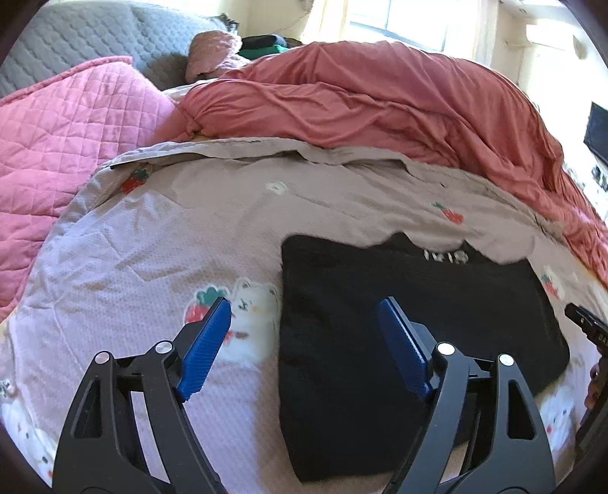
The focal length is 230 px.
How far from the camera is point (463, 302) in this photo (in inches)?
8.44

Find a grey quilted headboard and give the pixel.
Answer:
(94, 34)

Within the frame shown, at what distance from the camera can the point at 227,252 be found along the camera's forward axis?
0.827 feet

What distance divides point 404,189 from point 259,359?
0.37m

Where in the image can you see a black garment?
(410,315)

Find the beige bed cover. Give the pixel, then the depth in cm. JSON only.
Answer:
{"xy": [190, 228], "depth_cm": 27.1}

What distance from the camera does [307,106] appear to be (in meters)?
0.44

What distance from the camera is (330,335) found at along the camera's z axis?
0.563 feet

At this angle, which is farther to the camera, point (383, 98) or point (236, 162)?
point (383, 98)

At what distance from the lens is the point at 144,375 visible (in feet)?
0.17

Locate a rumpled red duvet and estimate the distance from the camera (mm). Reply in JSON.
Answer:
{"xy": [379, 110], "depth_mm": 459}

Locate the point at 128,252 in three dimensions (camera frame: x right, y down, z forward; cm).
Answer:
(-21.3, 1.2, 22.7)

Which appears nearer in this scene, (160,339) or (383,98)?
(160,339)

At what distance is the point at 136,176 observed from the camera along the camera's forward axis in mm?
327

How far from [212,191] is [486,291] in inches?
16.28

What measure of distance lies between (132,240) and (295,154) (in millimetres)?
328

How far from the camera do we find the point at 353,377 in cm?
14.6

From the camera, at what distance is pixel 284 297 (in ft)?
0.65

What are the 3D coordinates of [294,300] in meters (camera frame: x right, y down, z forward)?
(-0.007, 0.048, 0.190)

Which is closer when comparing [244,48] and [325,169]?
[325,169]

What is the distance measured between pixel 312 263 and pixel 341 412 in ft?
0.43

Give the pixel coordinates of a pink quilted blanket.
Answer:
(64, 129)
